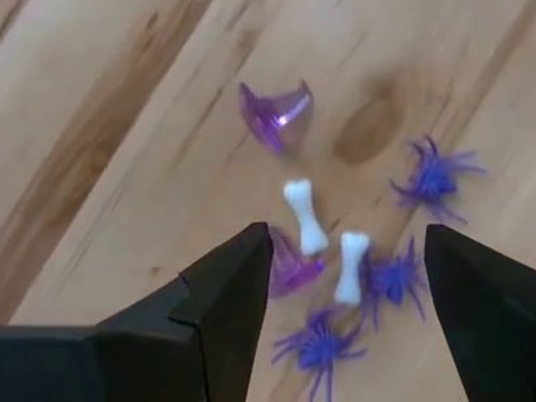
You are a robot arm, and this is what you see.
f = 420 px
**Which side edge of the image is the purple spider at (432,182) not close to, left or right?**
left

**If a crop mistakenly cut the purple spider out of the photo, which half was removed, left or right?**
right

